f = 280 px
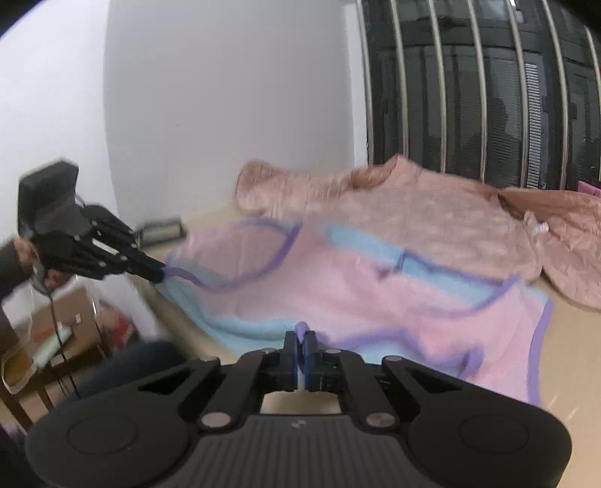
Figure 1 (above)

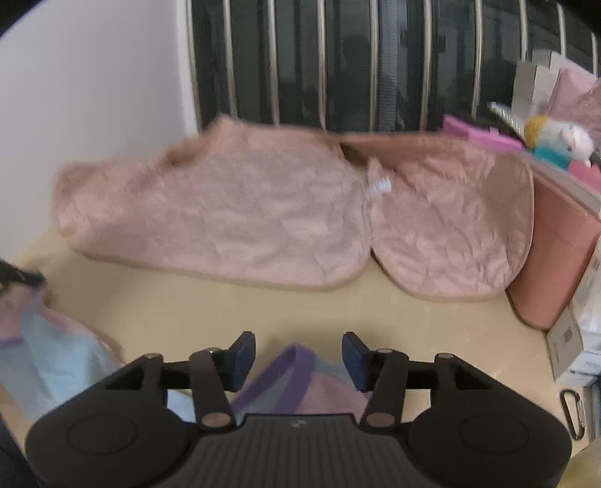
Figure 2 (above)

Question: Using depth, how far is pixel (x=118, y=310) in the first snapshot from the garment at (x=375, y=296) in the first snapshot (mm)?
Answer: 1299 mm

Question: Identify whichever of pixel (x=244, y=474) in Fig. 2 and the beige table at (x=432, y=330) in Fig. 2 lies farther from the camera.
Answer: the beige table at (x=432, y=330) in Fig. 2

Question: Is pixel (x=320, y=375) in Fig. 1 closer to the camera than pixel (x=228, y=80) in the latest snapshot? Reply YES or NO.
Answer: YES

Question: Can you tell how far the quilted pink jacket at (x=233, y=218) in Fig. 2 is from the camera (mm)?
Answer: 384 mm

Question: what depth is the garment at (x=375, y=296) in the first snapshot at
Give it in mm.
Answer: 273 mm

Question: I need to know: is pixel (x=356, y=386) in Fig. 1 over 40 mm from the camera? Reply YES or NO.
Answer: YES

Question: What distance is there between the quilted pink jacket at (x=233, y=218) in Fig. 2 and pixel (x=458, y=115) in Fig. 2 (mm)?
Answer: 598 mm

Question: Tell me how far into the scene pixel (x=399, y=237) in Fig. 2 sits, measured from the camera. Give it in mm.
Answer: 329 mm

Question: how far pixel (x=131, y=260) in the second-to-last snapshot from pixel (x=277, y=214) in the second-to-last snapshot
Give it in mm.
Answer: 350 mm

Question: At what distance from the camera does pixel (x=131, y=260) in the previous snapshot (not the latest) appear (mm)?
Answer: 257 mm

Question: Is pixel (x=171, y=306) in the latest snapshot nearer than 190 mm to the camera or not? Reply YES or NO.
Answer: NO

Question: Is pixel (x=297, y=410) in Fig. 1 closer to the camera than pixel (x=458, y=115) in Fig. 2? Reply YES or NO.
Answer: YES

